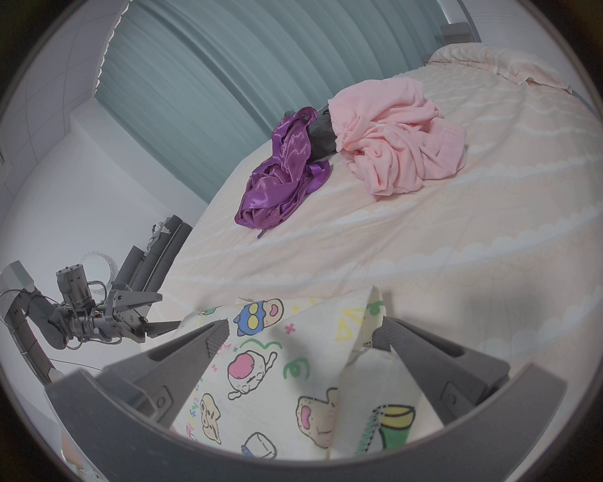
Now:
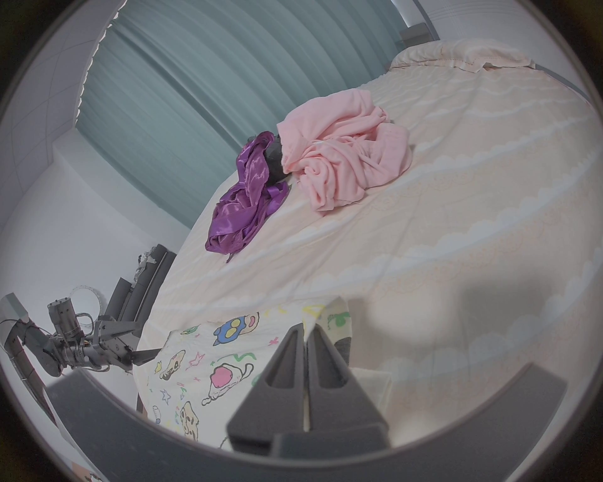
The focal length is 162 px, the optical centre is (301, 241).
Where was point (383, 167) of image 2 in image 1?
[442, 161]
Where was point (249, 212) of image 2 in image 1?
[289, 188]
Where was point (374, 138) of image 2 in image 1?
[428, 131]
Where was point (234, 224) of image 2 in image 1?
[271, 199]
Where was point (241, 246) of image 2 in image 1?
[277, 222]
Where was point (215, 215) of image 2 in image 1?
[249, 187]
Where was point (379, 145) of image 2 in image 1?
[436, 139]
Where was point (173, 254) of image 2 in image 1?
[189, 226]
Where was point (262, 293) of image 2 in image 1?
[307, 273]
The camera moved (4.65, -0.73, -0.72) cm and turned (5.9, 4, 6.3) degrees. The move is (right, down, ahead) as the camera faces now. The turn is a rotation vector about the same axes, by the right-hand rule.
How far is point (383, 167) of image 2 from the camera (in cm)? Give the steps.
In image 1: (442, 161)
Lens distortion: too large to triangulate
Depth by eye ≈ 16.2 cm
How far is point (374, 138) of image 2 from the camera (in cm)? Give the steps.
In image 1: (428, 131)
Lens distortion: too large to triangulate
Depth by eye ≈ 20.9 cm
